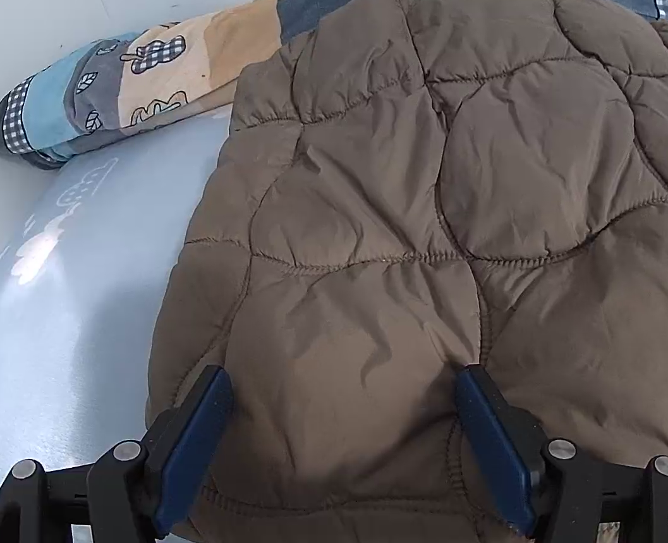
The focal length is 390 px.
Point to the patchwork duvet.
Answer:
(146, 69)

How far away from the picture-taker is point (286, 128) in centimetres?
21.9

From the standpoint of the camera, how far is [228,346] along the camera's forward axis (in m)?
0.142

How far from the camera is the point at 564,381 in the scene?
10.1 cm

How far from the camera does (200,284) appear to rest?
0.554ft

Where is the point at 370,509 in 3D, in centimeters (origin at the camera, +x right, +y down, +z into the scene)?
(1.0, 7.1, 10.1)

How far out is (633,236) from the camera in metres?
0.110

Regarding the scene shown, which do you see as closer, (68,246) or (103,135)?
(68,246)

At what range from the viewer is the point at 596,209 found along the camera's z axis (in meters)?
0.122

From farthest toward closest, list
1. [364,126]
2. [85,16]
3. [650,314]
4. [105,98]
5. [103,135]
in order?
[85,16] → [103,135] → [105,98] → [364,126] → [650,314]

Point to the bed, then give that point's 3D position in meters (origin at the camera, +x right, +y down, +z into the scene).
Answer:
(32,353), at (-0.301, 0.082, 0.296)

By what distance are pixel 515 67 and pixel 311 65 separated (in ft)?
0.393

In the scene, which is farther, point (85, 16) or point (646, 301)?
point (85, 16)

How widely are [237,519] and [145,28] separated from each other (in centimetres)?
117.3

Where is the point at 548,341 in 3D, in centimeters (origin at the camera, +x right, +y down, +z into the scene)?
(6.9, 2.3, 11.1)

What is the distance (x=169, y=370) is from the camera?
14.9 centimetres

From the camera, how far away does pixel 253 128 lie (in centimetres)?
23.3

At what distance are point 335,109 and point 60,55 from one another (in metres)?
0.941

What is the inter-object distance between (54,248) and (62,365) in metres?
0.231
